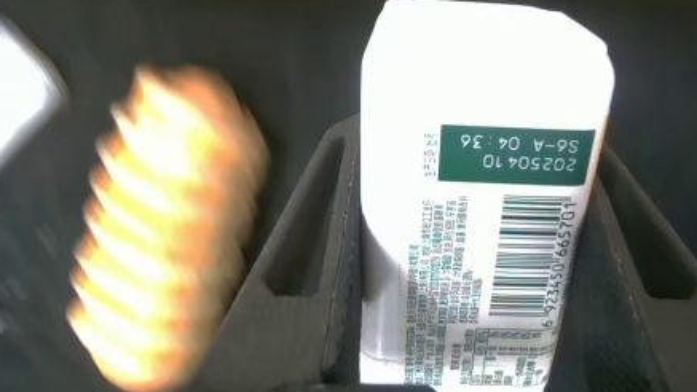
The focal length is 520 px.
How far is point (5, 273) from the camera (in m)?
0.26
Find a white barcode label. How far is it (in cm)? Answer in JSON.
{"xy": [528, 225], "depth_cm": 8.6}
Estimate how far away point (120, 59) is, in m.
0.23
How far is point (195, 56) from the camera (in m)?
0.22
